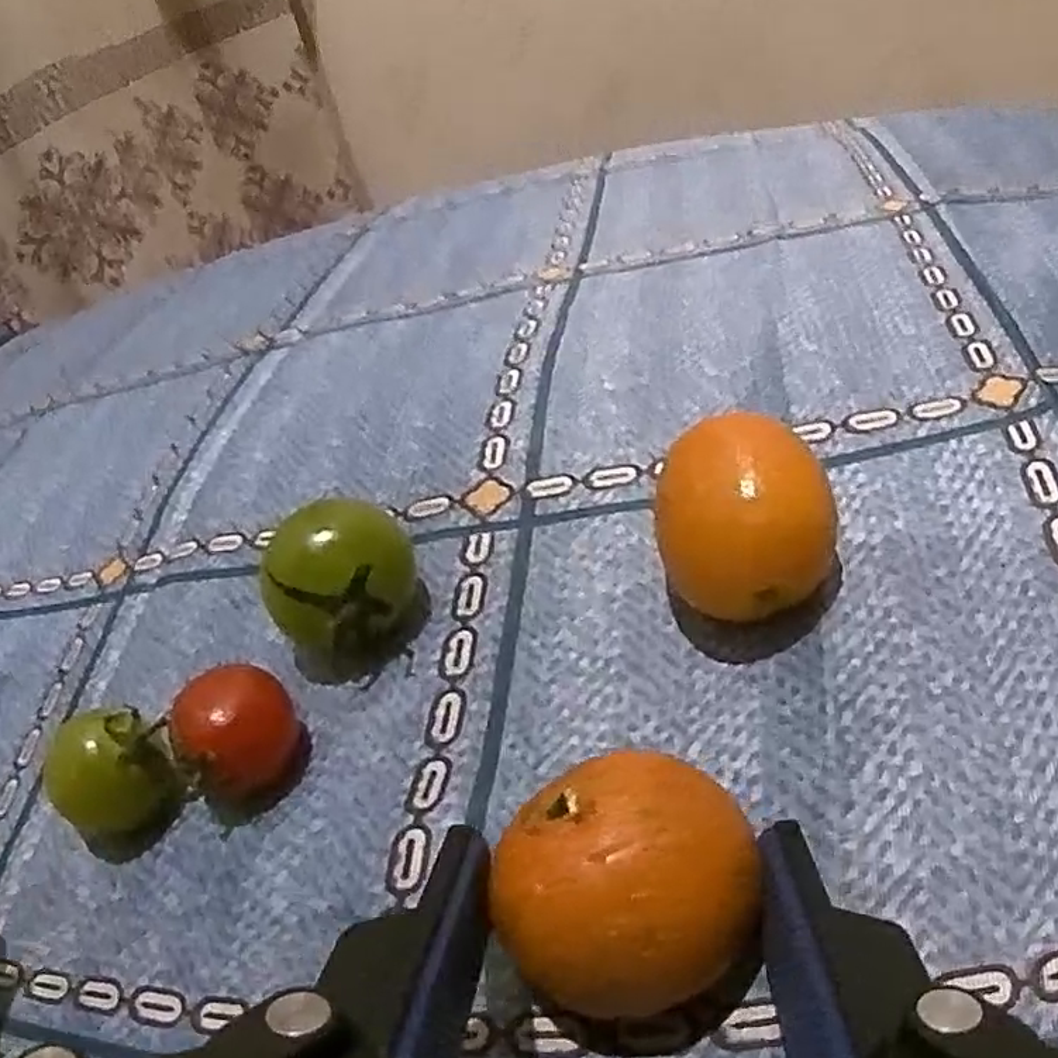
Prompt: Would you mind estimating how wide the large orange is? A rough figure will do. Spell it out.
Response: Four centimetres

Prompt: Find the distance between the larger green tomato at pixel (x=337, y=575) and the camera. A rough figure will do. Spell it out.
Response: Seventeen centimetres

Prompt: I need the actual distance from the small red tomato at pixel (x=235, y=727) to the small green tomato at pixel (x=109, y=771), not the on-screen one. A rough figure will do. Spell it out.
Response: Three centimetres

